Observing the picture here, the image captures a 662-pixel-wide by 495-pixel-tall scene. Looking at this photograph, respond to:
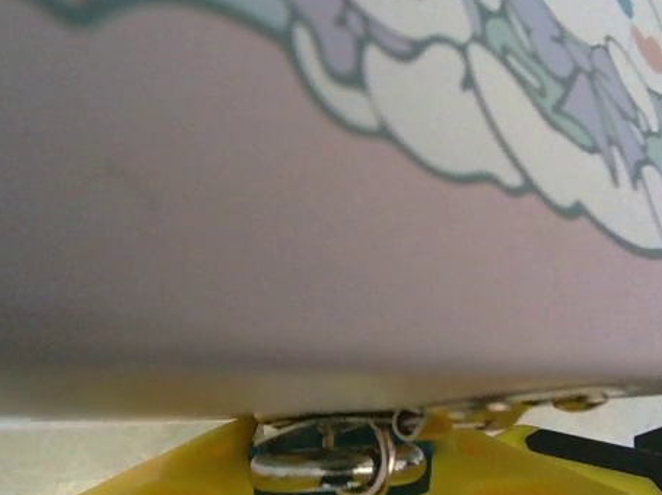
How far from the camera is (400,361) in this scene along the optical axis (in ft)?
0.158

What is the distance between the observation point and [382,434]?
0.078 meters

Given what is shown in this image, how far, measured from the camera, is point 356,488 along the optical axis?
0.080 metres

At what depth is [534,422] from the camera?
25.6cm

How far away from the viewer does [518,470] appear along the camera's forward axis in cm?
7.3

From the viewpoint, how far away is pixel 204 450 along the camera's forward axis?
8.0 centimetres

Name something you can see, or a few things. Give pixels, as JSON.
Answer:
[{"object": "white long-eared cartoon character", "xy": [521, 48]}, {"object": "small silver metal ring fitting", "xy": [324, 459]}]

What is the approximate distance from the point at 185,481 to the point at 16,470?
7.8cm

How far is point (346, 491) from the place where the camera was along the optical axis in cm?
7.9

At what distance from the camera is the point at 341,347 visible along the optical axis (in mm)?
45

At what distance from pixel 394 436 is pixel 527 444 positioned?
58 mm

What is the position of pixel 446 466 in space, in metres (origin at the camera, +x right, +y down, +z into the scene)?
(0.015, 0.029, 0.075)

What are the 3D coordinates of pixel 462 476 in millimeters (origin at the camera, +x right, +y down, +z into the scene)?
(17, 29, 72)
